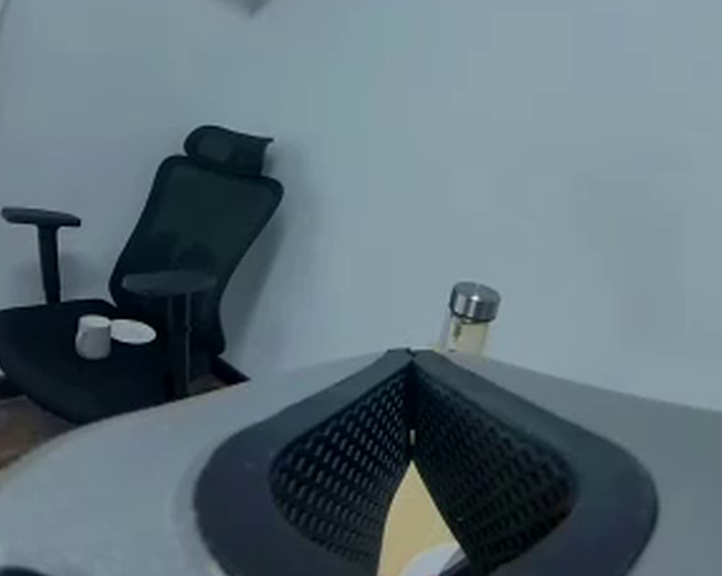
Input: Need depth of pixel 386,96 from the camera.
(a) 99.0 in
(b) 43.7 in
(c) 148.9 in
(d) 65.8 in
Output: b
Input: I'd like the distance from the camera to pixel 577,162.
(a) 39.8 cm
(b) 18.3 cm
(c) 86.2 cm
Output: c
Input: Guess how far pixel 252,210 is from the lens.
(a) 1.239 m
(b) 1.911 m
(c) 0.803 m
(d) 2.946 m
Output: a
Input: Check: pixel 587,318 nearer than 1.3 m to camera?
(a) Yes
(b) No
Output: a
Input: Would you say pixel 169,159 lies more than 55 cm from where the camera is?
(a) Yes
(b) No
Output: a
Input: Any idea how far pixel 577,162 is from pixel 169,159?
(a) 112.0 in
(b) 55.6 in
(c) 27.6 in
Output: b
